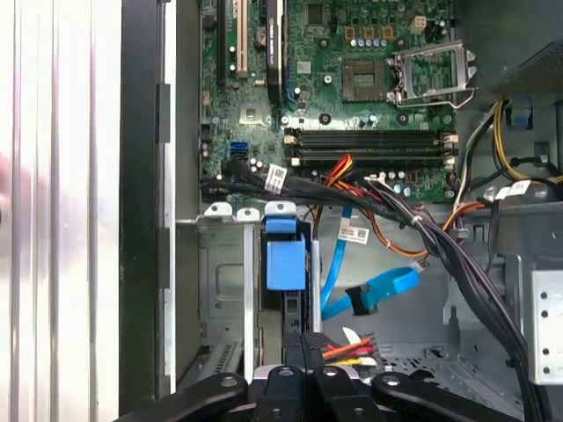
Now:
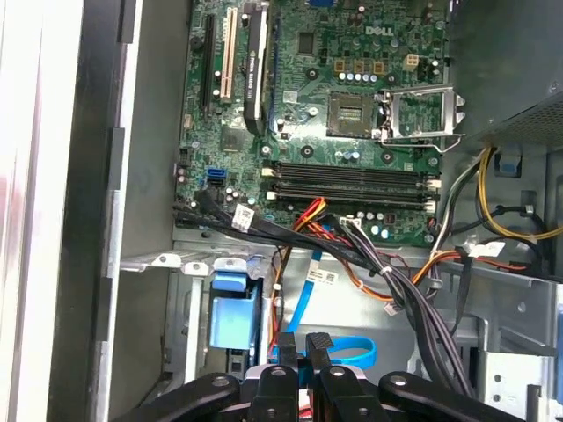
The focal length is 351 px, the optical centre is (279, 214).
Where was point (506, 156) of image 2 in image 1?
[516, 110]
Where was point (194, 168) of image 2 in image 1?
[216, 143]
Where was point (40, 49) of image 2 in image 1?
[53, 41]
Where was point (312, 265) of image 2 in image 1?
[343, 223]
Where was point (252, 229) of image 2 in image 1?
[285, 188]
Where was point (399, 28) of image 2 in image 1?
out of view
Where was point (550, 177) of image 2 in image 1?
[560, 126]
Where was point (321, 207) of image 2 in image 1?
[348, 165]
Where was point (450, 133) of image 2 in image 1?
[463, 88]
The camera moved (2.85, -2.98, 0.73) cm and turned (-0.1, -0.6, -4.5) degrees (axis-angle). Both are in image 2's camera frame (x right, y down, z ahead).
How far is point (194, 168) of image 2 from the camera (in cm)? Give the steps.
In image 1: (216, 143)
Lens distortion: small
With the camera's turn undone = (216, 143) rotated by (0.1, 0.6, 4.5) degrees = (226, 138)
Parallax in x = 226 - 194 = 32 px
Pixels from centre = 226 - 279 = -53 px
Depth = (focal length * move right - pixels from centre * move ahead) / parallax = (351 * 2.85 - (-53) * 0.73) / 32 = (1000.35 - (-38.69)) / 32 = 1039.04 / 32 = 32.5 cm
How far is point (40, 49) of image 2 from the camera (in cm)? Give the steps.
In image 1: (53, 41)
Lens distortion: small
With the camera's turn undone = (53, 41) rotated by (0.1, 0.6, 4.5) degrees = (72, 24)
Parallax in x = 72 - 40 = 32 px
Pixels from centre = 72 - 279 = -207 px
Depth = (focal length * move right - pixels from centre * move ahead) / parallax = (351 * 2.85 - (-207) * 0.73) / 32 = (1000.35 - (-151.11)) / 32 = 1151.46 / 32 = 36.0 cm
